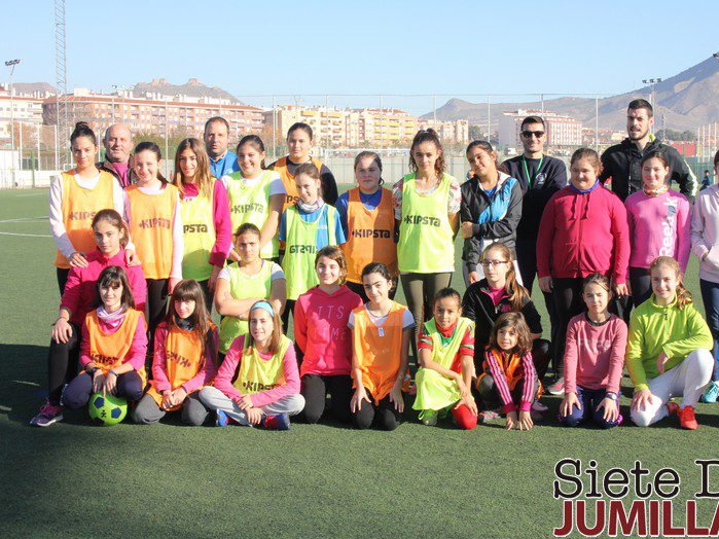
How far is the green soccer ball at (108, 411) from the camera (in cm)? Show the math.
Edge pixels: (88, 409), (128, 409)
Actual size: about 23.5 cm
Size in the image = 128 - 88 = 40 px
Focal length: about 790 px
Distance = focal length * actual size / size in the image = 790 * 23.5 / 40 = 464.1 cm
